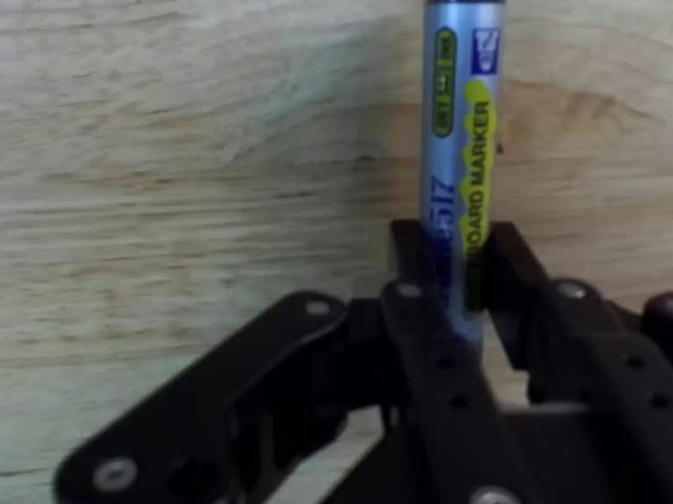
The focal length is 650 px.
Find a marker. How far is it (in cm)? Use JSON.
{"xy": [464, 9], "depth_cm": 14.1}
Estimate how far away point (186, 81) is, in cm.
17.5
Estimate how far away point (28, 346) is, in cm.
19.7
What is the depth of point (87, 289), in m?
0.192
